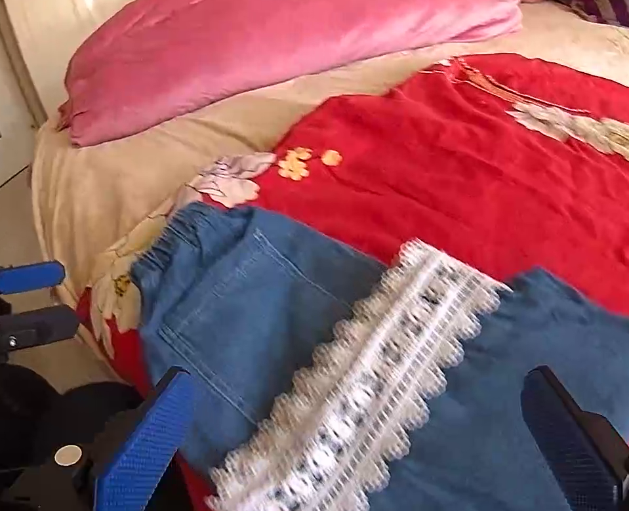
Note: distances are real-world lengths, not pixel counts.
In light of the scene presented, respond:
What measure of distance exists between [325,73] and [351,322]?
59.5 centimetres

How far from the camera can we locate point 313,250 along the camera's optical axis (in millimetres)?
299

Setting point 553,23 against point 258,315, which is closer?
point 258,315

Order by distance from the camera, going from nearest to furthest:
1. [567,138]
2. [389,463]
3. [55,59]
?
1. [389,463]
2. [567,138]
3. [55,59]

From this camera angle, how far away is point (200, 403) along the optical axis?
0.225 meters

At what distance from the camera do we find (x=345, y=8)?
66.5cm

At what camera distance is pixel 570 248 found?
27.2cm

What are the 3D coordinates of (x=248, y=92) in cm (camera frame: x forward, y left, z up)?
(66.4, 12.0, 28.4)

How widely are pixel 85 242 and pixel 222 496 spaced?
0.375 meters

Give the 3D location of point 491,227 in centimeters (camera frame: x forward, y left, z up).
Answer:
(30.3, -14.2, 2.3)

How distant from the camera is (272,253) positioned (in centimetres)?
29.1

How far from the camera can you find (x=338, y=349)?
0.224 m

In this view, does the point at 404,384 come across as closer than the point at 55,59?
Yes

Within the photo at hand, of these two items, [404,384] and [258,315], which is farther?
[258,315]

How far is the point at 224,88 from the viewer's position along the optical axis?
654 mm

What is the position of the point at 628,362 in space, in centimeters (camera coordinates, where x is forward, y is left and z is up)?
(17.3, -17.7, -6.1)

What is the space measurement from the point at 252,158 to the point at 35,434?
0.333 meters

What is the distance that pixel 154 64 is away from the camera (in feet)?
2.059

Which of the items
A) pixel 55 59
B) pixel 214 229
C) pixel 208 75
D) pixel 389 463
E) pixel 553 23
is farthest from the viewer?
pixel 55 59

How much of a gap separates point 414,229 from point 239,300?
0.152 m

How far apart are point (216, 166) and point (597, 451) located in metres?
0.410

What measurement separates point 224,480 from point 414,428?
0.104 metres

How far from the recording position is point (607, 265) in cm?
25.3
